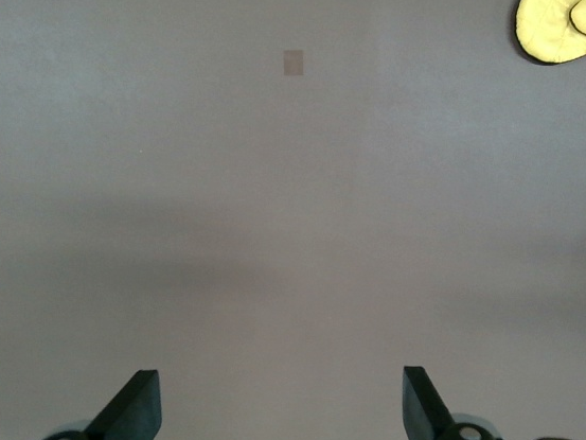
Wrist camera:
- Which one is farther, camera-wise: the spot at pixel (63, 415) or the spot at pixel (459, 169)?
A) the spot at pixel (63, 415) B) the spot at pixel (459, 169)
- A
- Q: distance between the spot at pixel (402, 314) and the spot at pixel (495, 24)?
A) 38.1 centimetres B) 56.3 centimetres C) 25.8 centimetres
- A
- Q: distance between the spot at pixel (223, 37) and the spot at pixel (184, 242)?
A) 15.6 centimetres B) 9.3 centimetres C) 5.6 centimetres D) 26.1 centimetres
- D
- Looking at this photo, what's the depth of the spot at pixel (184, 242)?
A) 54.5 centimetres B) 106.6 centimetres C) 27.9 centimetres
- A
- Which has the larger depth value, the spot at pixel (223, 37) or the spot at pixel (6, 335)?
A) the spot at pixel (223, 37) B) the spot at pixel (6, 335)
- B
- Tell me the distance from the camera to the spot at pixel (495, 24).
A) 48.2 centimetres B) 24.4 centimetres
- A
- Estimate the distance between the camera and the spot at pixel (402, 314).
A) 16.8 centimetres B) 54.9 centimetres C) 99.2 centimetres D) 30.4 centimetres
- B
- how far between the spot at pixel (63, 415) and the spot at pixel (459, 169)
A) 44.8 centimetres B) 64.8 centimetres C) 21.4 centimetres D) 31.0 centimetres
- B
